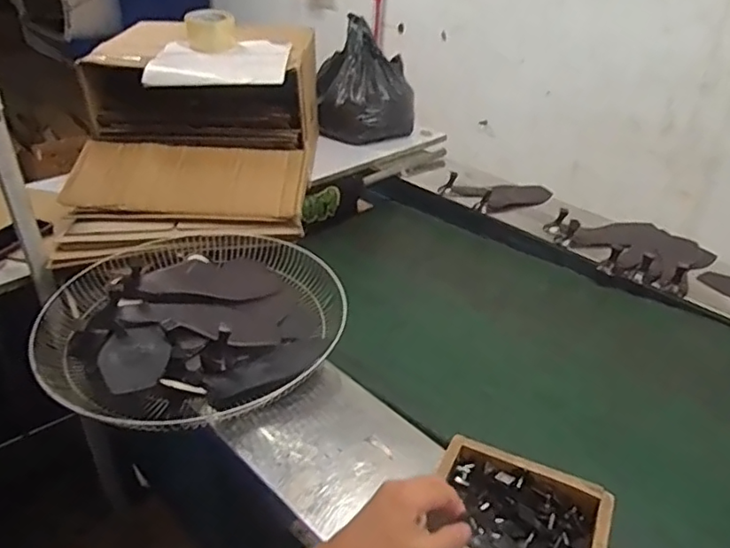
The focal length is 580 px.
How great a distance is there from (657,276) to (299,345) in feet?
2.255

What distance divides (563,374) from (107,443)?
1.162 m

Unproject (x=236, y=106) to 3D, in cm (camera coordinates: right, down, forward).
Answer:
(-28.5, -37.3, 128.5)

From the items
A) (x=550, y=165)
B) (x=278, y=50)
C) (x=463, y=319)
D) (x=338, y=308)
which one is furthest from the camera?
(x=550, y=165)

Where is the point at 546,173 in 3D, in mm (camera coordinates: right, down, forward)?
(669, -369, 2123)

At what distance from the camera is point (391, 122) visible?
1.563m

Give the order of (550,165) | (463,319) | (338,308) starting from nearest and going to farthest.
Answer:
(338,308), (463,319), (550,165)

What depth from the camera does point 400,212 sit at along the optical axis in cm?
146.3

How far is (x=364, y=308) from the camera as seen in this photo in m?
1.072

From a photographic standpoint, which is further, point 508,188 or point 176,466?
point 176,466

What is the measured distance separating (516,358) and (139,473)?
112.5cm

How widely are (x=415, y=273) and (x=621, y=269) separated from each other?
15.73 inches

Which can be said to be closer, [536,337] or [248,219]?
[536,337]

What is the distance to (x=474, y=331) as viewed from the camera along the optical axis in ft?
3.273

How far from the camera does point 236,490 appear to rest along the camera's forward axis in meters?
1.695

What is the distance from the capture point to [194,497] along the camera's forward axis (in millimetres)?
1640

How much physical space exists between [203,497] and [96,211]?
3.097ft

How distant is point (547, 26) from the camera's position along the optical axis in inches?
80.13

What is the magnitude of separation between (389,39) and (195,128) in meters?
1.523

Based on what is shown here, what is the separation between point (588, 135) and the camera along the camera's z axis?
1.998m

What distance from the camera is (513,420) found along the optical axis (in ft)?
2.728

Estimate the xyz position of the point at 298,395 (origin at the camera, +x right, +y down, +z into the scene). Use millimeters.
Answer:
(-94, 172, 817)

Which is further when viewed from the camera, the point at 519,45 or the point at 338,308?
the point at 519,45
